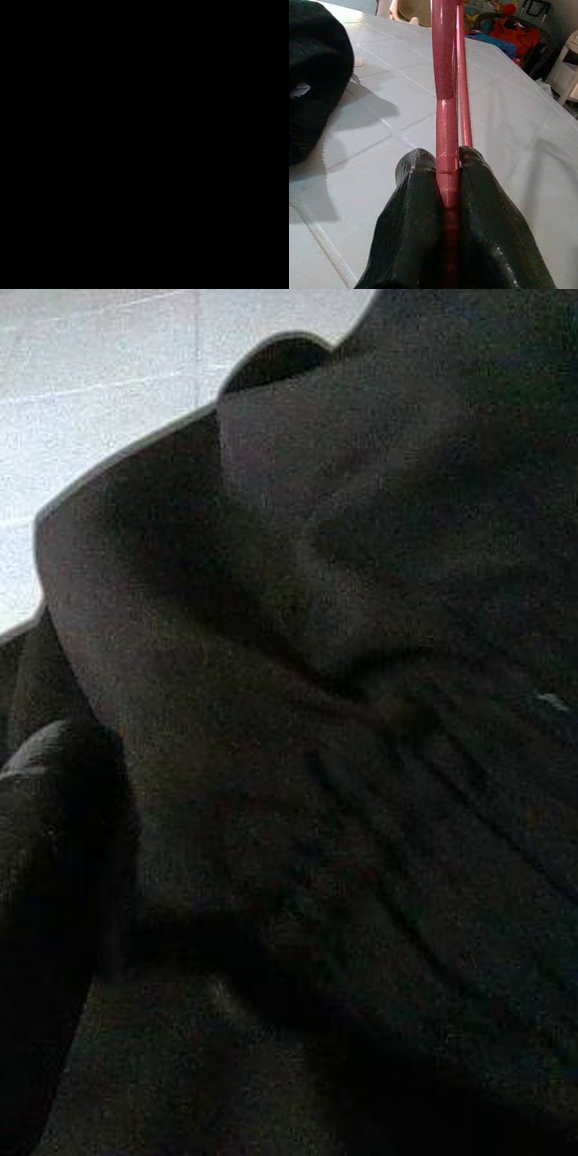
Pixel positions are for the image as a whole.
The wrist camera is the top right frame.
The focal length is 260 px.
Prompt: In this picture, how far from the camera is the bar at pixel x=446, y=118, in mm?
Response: 81 millimeters.

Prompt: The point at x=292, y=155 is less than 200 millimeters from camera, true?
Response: Yep.

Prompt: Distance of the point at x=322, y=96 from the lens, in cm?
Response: 22.9 centimeters.

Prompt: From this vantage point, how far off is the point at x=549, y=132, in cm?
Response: 34.4 centimeters.

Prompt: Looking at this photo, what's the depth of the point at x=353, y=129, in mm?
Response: 218 millimeters.

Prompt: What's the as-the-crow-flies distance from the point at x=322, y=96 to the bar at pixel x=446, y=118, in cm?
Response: 18.5 centimeters.

